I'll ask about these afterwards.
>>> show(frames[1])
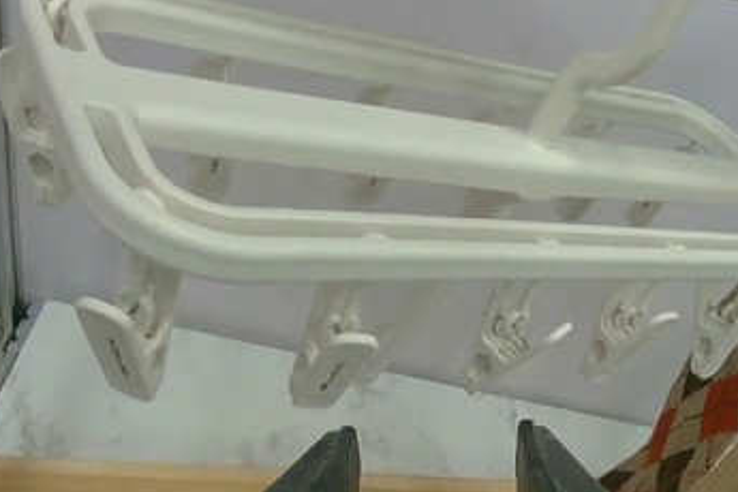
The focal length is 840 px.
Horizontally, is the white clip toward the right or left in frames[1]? Right.
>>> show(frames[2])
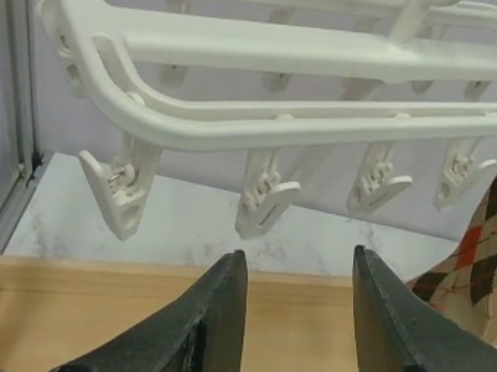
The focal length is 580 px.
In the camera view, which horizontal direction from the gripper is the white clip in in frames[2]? Right.
